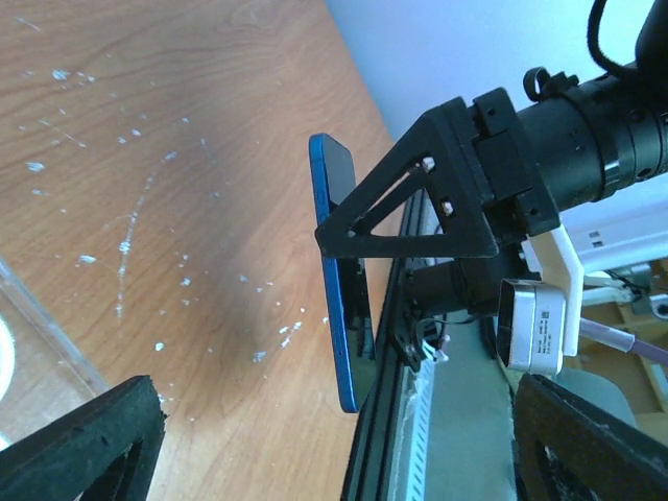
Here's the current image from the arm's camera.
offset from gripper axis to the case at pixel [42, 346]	12.0 cm to the left, 3.2 cm down
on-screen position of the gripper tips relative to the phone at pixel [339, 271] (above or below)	below
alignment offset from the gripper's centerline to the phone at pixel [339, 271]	0.2 cm to the right, 2.3 cm down
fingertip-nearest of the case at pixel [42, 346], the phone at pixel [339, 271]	phone
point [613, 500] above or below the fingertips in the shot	below
